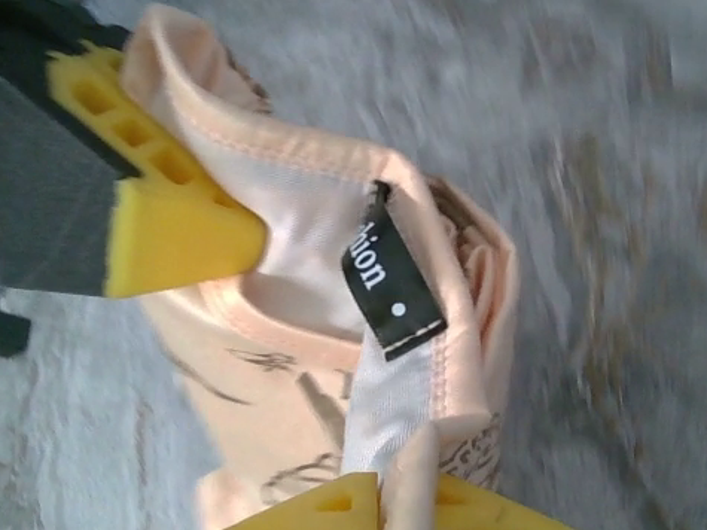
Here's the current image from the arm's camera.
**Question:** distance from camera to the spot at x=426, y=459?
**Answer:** 8.1 centimeters

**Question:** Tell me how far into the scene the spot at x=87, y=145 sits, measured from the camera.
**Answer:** 12.8 centimeters

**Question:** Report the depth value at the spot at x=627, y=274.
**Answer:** 25.4 centimeters

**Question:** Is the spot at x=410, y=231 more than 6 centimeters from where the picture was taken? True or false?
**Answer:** True

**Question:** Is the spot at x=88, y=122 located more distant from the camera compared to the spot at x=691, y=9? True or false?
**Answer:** False

